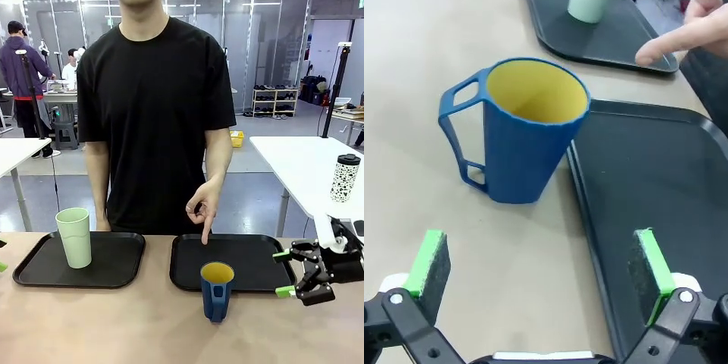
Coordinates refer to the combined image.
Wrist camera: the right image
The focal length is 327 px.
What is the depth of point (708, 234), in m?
0.330
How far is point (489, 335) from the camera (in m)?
0.223
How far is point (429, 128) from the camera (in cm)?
34.3
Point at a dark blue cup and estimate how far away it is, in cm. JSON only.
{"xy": [520, 129], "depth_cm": 21.6}
